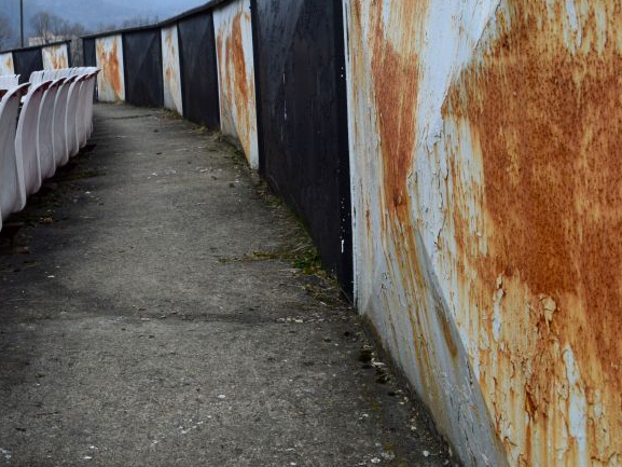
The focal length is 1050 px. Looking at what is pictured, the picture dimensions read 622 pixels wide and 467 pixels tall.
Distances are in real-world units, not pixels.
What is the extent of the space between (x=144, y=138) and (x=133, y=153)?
189cm

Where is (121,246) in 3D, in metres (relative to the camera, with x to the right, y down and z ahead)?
(-1.24, 0.09, 6.76)

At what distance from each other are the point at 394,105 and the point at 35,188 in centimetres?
548

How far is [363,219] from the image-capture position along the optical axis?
464 centimetres

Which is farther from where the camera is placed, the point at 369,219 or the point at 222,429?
the point at 369,219

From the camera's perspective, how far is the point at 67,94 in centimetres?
1111

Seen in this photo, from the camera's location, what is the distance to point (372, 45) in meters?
4.17

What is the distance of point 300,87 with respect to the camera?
631 centimetres

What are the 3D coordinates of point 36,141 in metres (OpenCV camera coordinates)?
(-2.30, -0.77, 8.55)

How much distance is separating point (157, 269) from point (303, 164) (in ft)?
3.61

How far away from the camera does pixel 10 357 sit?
4.41 m

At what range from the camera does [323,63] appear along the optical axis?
534 centimetres

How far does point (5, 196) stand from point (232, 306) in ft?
8.16

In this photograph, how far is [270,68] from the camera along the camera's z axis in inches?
308

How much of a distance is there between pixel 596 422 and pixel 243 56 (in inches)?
331

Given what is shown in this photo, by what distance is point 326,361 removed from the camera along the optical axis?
433 cm

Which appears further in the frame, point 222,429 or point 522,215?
point 222,429

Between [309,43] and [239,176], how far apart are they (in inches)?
153

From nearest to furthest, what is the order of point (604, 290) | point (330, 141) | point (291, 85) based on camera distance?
point (604, 290), point (330, 141), point (291, 85)

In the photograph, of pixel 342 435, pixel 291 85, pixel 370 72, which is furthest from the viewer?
pixel 291 85

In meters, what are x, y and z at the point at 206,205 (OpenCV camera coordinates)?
(-0.83, -0.22, 8.23)

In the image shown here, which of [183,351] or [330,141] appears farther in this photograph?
[330,141]

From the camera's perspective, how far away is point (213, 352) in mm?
4468
